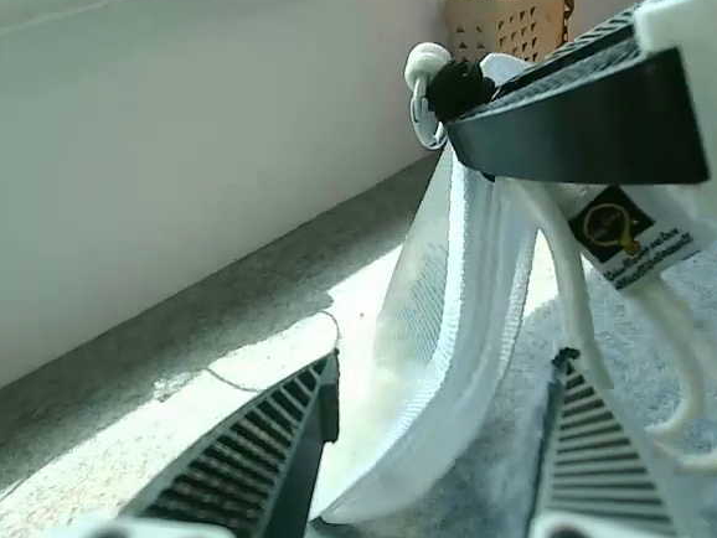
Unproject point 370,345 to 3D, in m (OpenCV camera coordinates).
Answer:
(0.008, 0.054, 0.392)

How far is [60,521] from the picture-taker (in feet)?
1.064

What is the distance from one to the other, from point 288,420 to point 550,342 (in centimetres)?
28.0

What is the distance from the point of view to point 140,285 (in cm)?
50.1

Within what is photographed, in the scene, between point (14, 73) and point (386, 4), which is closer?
point (14, 73)

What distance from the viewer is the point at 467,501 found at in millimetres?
273

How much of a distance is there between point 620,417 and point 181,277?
47.3 centimetres

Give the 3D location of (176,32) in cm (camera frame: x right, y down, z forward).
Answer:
(-14.7, -19.2, 45.9)

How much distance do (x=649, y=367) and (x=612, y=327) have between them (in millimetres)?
39

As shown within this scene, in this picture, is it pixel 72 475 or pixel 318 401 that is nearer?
pixel 318 401

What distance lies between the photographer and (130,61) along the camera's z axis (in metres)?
0.444

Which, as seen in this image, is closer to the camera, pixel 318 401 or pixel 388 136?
pixel 318 401

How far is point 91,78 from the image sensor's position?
1.412 feet

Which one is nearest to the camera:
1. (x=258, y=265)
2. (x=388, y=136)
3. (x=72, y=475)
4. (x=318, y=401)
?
(x=318, y=401)

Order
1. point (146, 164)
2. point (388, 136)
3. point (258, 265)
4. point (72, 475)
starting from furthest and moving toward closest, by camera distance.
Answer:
point (388, 136) > point (258, 265) > point (146, 164) > point (72, 475)

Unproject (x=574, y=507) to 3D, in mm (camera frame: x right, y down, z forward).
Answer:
(31, 34, 81)

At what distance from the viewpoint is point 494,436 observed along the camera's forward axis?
0.990 ft

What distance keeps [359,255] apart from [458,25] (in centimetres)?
30.3

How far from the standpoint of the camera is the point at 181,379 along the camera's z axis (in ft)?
1.347

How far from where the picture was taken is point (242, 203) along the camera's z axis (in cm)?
53.9

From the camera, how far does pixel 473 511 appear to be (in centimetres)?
26.8

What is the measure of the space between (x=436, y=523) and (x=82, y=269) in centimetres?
35.4

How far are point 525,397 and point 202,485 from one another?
0.868ft
